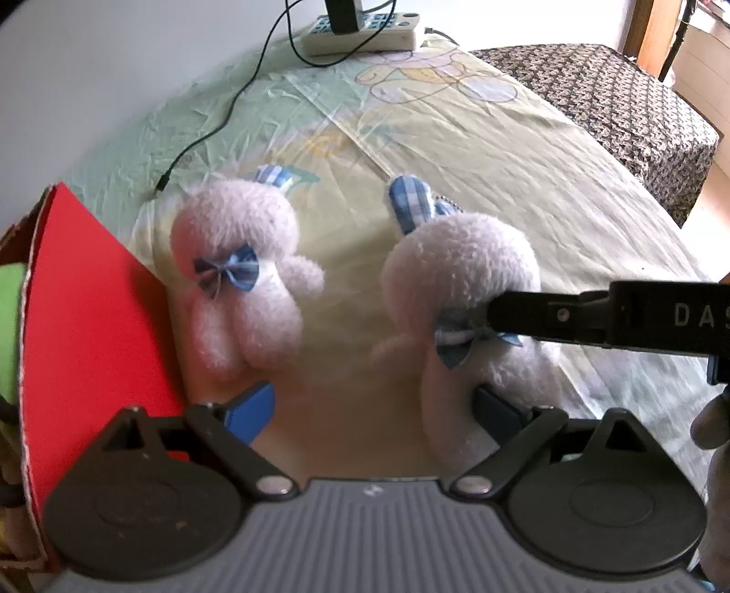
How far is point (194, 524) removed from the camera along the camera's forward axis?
4.4 centimetres

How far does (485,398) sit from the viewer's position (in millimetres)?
119

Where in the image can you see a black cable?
(228,109)

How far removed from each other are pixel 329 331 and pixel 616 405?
0.179 metres

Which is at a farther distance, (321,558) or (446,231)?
(446,231)

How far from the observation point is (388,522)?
50 millimetres

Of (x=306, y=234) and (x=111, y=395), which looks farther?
(x=306, y=234)

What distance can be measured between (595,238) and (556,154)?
0.090 m

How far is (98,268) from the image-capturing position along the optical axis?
0.464ft

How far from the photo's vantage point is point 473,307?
138 millimetres

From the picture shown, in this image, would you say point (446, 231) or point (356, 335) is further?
point (356, 335)

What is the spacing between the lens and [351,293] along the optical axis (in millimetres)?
206

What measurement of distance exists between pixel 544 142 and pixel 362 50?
0.266 meters

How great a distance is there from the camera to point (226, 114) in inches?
12.74

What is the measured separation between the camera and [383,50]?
35.1 cm

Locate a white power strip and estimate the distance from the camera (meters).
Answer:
[365,30], 0.325 meters

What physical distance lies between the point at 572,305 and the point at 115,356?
201 mm

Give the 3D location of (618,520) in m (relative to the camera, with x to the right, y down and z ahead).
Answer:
(0.044, 0.039, 0.040)

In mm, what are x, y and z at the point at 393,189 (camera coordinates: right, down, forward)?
(10, -67, 193)

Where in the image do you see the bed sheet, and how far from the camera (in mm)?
(524, 151), 247 mm
